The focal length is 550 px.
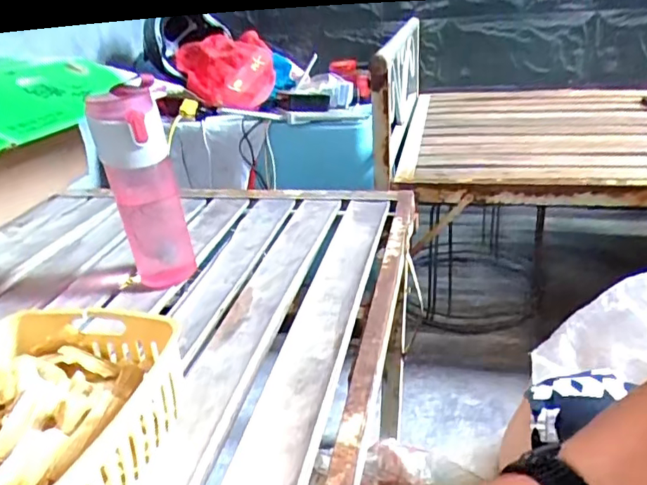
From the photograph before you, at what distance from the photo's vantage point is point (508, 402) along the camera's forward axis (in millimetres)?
995

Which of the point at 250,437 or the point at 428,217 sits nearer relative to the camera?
the point at 250,437

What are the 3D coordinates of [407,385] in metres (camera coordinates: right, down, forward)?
(0.160, 0.272, 1.051)

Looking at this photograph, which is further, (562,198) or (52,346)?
(562,198)

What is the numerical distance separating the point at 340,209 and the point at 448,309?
0.52 metres

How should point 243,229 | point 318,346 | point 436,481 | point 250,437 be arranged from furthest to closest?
point 243,229
point 436,481
point 318,346
point 250,437

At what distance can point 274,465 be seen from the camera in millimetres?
410

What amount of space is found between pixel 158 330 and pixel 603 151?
37.99 inches

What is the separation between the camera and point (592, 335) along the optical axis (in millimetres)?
555

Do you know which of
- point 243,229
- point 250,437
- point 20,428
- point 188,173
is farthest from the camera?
point 188,173

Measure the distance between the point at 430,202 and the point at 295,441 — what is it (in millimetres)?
657

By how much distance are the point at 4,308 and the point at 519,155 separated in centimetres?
92.4

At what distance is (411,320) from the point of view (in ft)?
3.97

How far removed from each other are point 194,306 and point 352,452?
0.26 m

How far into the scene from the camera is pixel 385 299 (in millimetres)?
601

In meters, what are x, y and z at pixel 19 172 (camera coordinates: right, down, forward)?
(-0.478, -0.110, 0.867)

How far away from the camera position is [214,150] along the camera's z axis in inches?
50.53

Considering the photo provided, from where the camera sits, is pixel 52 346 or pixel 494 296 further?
pixel 494 296

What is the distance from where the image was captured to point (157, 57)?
4.332 feet

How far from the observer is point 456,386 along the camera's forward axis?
1.04 metres

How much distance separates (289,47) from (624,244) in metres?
1.09

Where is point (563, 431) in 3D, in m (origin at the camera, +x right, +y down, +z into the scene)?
(0.152, 0.120, 0.350)

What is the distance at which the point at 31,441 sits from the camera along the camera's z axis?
1.186 ft
